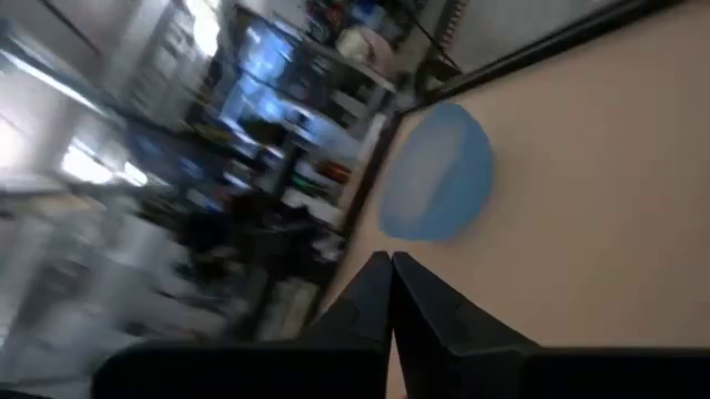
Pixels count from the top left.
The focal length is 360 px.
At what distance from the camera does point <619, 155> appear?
About 27.0cm from the camera.
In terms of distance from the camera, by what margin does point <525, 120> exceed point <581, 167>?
Something like 9.0cm.
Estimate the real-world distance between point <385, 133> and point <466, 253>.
roughly 42.8cm
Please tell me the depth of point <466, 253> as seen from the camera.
That's 38.5cm.
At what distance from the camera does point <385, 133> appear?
76.1cm.
